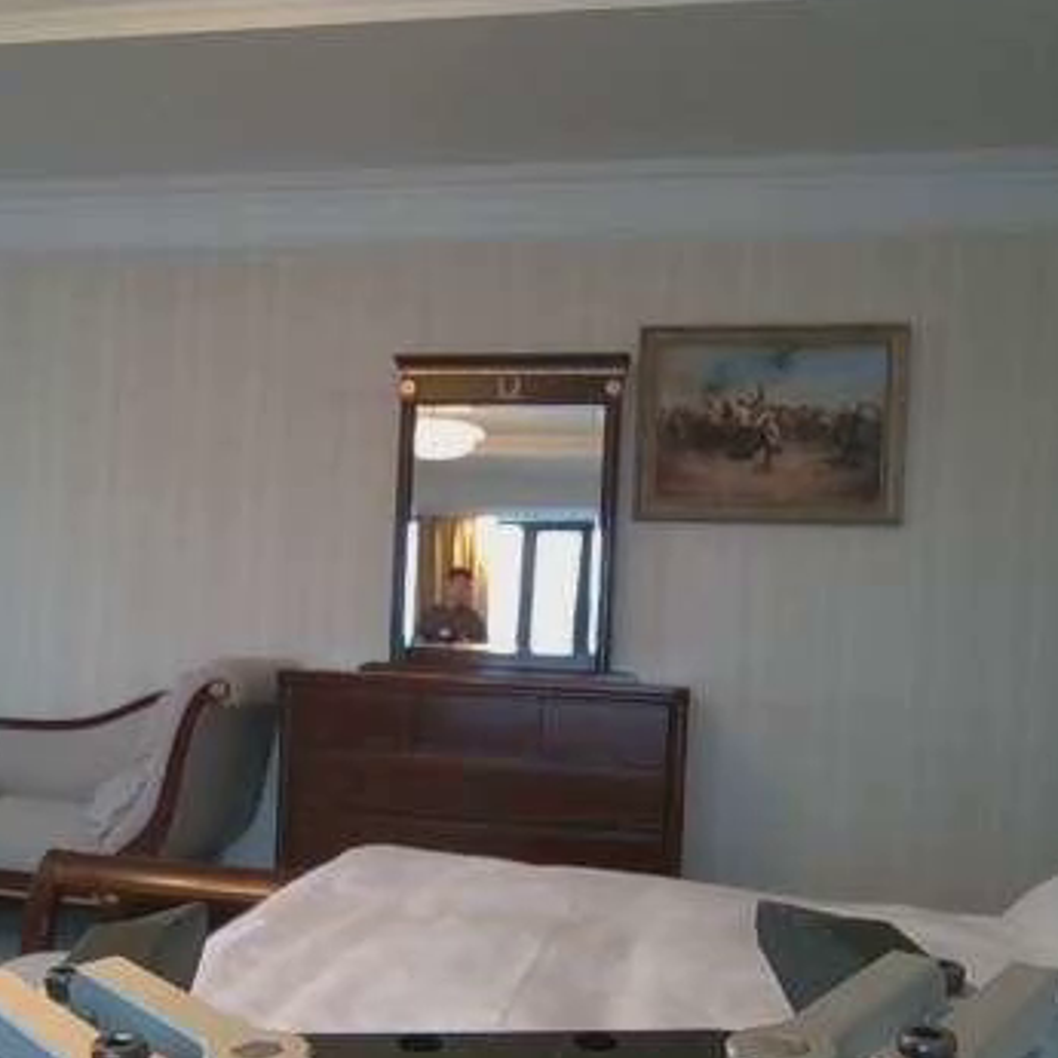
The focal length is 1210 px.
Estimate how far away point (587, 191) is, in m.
3.676
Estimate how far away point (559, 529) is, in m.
3.667
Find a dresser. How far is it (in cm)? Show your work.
Pixel: (553, 771)
Endpoints: (280, 771), (682, 771)
Size in pixels = 682 - 280 = 402 px
Physical size: about 110.3 cm
Depth = focal length * physical size / size in pixels = 1210 * 110.3 / 402 = 332.0 cm
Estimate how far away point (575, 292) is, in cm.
368.5
